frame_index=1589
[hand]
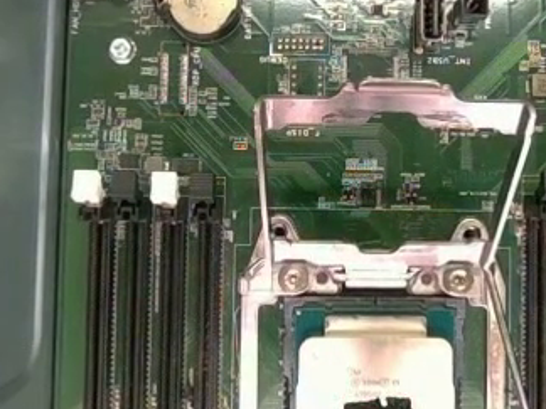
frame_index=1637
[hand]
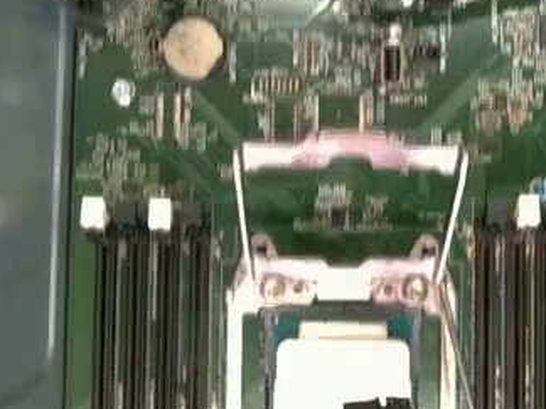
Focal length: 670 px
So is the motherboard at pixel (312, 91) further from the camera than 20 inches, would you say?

Nope.

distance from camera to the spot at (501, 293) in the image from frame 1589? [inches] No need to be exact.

7 inches.

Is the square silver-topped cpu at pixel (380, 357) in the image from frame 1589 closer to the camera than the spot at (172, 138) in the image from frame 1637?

Yep.

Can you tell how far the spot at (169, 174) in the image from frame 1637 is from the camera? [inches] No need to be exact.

9 inches.

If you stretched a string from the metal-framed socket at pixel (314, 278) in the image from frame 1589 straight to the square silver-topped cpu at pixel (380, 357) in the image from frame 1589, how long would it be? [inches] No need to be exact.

1 inch.

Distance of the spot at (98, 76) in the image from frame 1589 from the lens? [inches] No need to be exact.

8 inches.

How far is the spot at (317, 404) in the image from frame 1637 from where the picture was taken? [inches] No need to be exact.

9 inches.

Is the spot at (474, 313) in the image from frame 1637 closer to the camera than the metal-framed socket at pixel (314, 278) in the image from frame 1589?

Nope.

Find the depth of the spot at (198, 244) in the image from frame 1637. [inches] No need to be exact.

9 inches.

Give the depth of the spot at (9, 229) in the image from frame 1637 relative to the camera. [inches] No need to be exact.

8 inches.

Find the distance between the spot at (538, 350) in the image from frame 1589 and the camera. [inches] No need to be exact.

7 inches.

